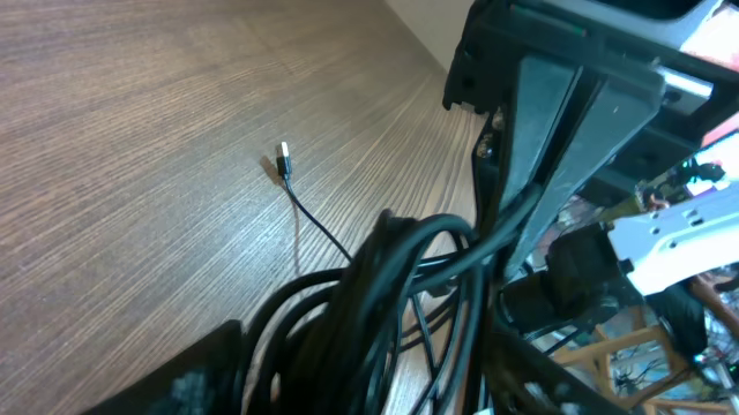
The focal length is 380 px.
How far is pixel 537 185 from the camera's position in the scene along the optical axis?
0.415 feet

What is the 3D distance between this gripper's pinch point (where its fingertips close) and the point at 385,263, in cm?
2.0

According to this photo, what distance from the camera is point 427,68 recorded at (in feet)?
2.562

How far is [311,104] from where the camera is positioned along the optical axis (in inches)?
17.49

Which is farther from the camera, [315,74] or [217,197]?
[315,74]

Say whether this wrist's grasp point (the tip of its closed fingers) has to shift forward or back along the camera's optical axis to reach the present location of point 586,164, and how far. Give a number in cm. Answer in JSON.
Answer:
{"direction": "forward", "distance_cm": 2.9}

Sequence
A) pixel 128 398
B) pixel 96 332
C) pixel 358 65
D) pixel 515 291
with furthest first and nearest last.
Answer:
pixel 358 65
pixel 515 291
pixel 96 332
pixel 128 398

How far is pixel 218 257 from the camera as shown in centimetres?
27.5

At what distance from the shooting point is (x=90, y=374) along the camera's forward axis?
19.6 centimetres

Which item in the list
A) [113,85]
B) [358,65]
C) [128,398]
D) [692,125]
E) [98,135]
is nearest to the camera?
[128,398]

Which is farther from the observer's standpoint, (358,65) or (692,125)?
(358,65)

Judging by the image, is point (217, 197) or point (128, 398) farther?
point (217, 197)

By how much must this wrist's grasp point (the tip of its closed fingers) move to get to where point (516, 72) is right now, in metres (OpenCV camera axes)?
(0.054, -0.083, 0.039)

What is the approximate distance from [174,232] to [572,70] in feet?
0.838

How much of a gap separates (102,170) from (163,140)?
5.3 cm

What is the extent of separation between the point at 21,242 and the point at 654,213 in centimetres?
48.5

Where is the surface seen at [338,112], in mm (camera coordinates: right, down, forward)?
(-40, -122, 476)

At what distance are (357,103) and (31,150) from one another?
14.32 inches

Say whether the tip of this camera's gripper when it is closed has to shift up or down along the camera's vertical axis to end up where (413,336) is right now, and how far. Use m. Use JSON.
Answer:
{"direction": "down", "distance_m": 0.091}

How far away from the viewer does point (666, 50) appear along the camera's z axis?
12.6 centimetres

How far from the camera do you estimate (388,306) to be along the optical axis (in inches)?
3.82

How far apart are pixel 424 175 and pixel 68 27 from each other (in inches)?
16.24

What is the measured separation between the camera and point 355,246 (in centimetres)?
37.6

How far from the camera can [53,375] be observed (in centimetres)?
18.6

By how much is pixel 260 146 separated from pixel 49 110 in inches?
6.11

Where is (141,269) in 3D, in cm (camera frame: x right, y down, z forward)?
(-14.6, 3.9, 23.7)

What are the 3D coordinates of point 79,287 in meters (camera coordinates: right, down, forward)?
(-0.166, 0.045, 0.210)
